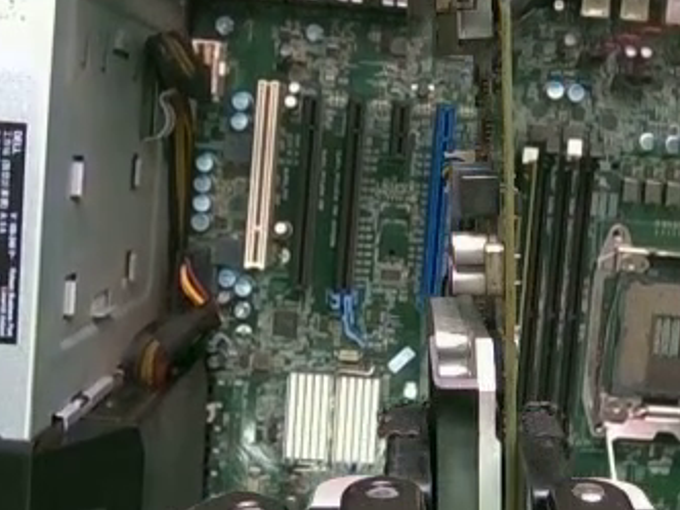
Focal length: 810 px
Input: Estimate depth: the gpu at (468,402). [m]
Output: The distance between the lens and the gpu at (468,402) is 0.136 m.
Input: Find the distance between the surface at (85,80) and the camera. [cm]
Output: The depth of the surface at (85,80) is 26.4 cm.
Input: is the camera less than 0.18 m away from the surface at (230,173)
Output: Nope
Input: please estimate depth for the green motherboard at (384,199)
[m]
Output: The green motherboard at (384,199) sits 0.378 m from the camera.
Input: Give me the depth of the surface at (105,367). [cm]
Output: The camera sees the surface at (105,367) at a depth of 31.1 cm.
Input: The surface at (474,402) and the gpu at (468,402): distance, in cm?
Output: A straight line from the surface at (474,402) to the gpu at (468,402) would be 0.1 cm long.
